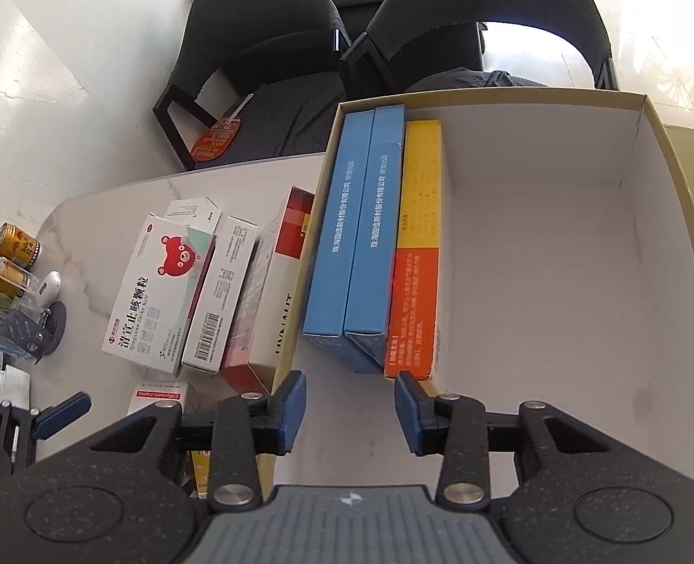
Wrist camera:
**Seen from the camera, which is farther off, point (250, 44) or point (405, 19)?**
point (250, 44)

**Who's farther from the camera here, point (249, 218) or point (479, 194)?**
point (249, 218)

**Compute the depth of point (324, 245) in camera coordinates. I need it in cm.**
23.6

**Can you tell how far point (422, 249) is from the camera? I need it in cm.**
22.5

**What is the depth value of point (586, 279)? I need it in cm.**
27.1

